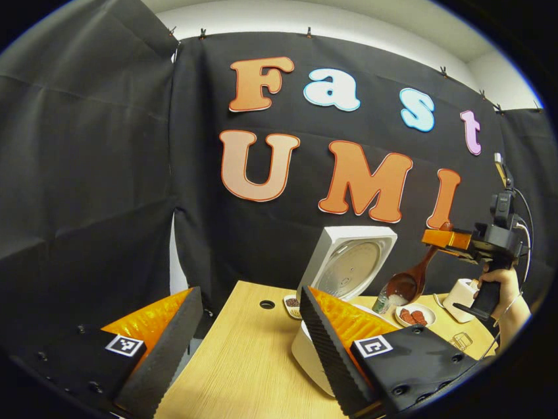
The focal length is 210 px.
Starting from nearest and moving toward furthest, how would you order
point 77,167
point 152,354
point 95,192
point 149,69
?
point 152,354, point 77,167, point 95,192, point 149,69

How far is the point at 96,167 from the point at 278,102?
681mm

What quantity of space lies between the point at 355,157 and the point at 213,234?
28.26 inches

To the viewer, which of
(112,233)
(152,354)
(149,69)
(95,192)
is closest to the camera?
(152,354)

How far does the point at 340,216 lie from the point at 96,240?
819 mm

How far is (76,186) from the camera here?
326 mm

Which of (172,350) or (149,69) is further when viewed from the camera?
(149,69)

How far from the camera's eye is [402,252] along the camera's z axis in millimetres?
787

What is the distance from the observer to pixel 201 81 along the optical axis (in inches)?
29.10

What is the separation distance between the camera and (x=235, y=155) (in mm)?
792

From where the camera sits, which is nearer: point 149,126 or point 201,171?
point 149,126

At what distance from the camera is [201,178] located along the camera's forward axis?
861mm

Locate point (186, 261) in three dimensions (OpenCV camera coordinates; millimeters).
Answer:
(-442, 294, 923)

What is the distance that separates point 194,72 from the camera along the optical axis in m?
0.724

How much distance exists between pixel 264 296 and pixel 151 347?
742mm

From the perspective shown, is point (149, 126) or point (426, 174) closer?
point (149, 126)

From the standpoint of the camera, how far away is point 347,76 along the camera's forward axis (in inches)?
26.46

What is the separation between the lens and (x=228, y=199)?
85.3cm

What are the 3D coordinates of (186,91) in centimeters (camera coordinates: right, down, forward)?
(-39.3, -60.6, 73.6)

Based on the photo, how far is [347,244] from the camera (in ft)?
1.244

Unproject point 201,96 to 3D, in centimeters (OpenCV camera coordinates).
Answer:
(-32.3, -57.1, 76.0)

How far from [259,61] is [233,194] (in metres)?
0.671

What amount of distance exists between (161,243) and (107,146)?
50.7 cm
